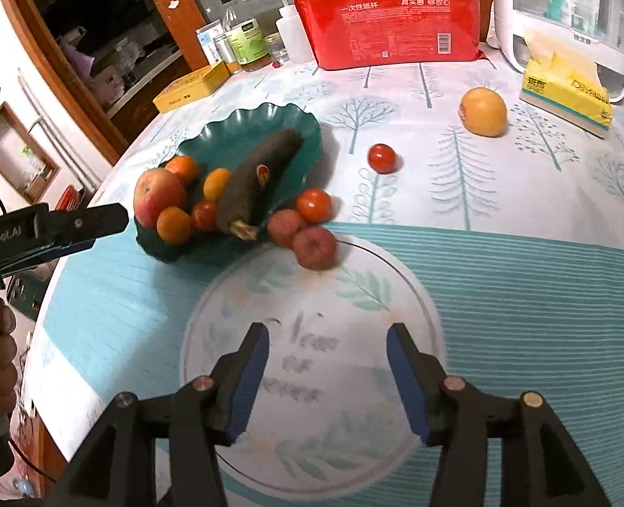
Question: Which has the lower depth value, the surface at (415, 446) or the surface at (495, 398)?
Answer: surface at (495, 398)

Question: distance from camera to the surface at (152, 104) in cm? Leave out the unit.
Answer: 121.7

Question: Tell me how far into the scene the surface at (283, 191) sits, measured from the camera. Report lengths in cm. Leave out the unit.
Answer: 26.0

